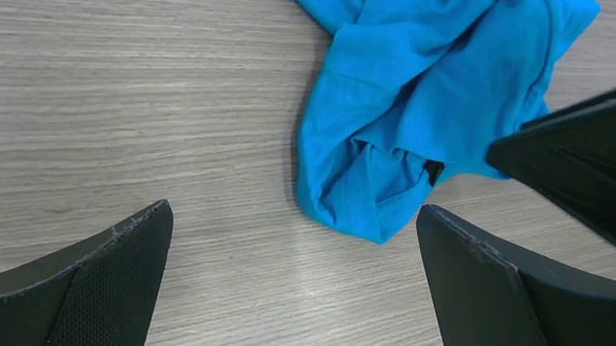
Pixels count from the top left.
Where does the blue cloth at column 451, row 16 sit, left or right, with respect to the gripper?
right
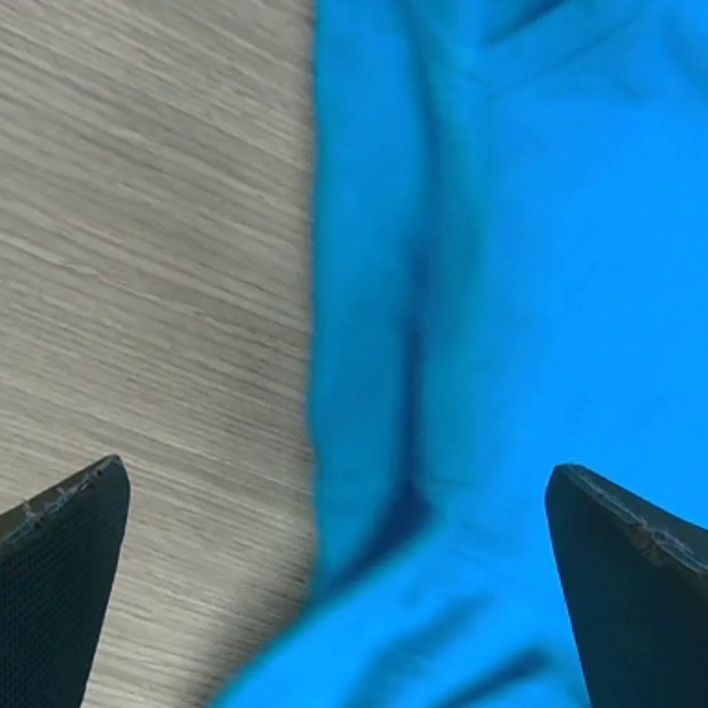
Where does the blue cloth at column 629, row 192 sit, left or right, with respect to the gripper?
right
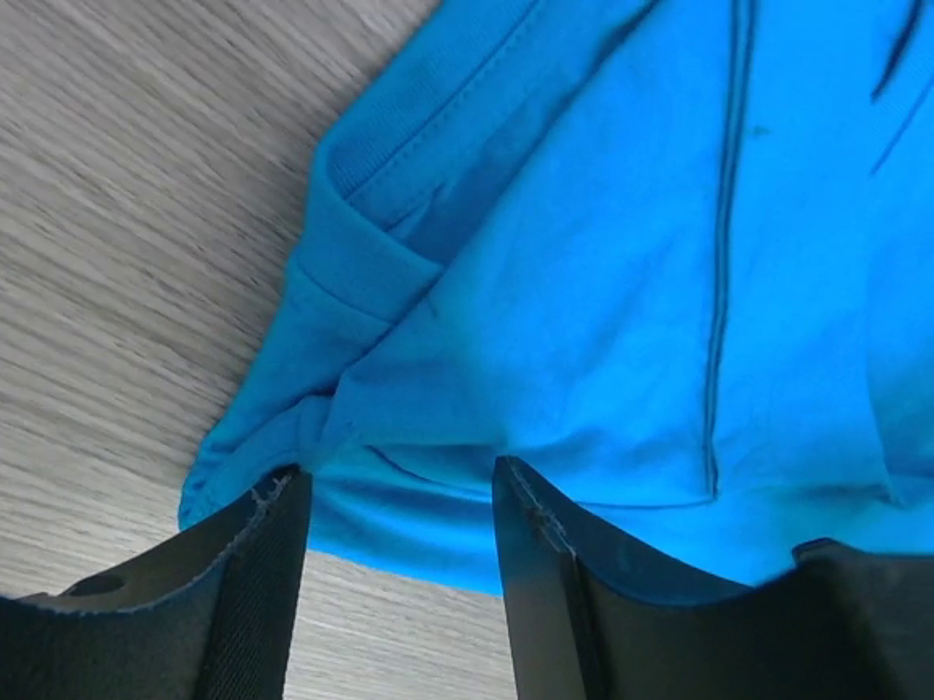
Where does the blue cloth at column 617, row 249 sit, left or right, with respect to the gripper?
right
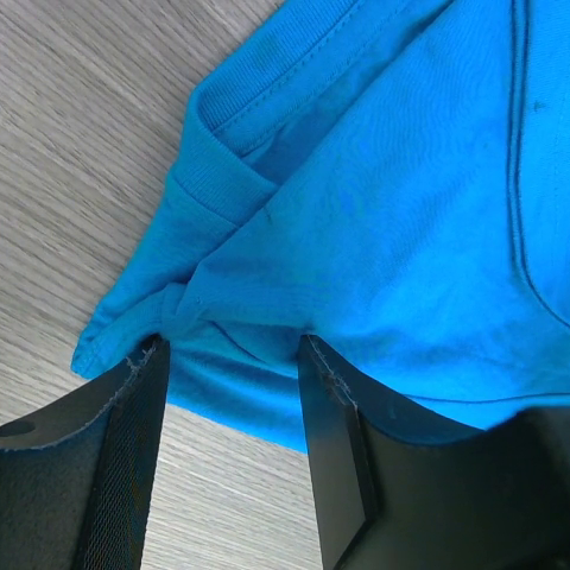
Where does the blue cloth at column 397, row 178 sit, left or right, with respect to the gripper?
right
